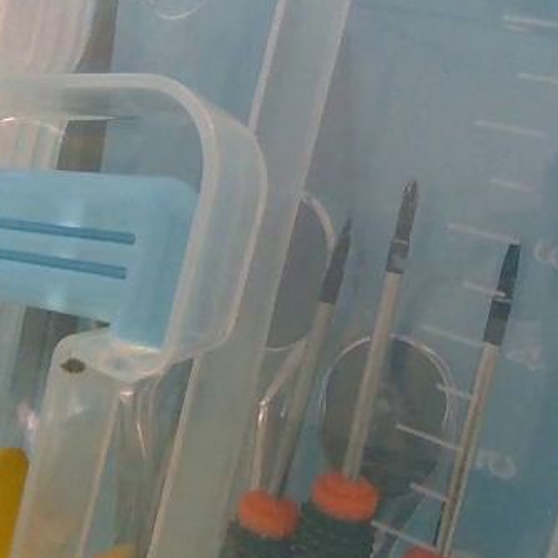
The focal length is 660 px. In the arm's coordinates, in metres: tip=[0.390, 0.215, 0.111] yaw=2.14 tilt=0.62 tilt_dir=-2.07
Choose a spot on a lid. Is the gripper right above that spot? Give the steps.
Lid: at (528, 167)
Where the gripper would land: (474, 385)
Gap right in the image ≈ 0.017 m
Gap up in the image ≈ 0.060 m
Image right, in the arm's axes = (cos(yaw), sin(yaw)) = (cos(2.14), sin(2.14)) = (-0.539, 0.842)
Image up, in the arm's axes = (-sin(yaw), cos(yaw)) = (-0.842, -0.539)
Move = gap right × image right + gap up × image up = 0.017 × (-0.539, 0.842) + 0.060 × (-0.842, -0.539) = (-0.060, -0.018) m
Target = tip + move = (0.390, 0.215) + (-0.060, -0.018) = (0.330, 0.197) m
Length of the move = √((-0.060)² + (-0.018)²) = 0.063 m
Lined up (within 0.02 m)? 0.063 ≥ 0.02, so no
